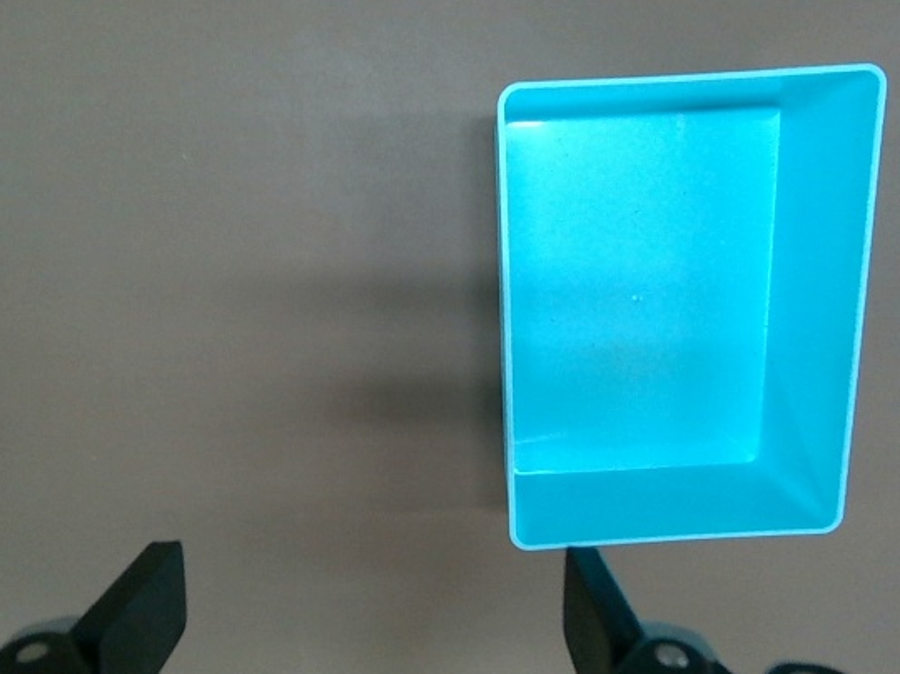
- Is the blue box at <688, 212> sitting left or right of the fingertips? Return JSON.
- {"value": "right"}
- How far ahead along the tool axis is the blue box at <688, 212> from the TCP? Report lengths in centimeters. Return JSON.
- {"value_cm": 36.2}
